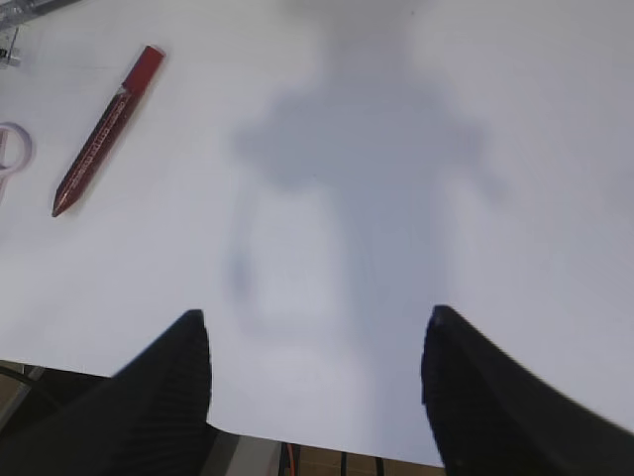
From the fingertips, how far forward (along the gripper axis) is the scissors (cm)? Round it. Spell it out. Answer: Twenty-three centimetres.
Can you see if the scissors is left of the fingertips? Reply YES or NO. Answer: YES.
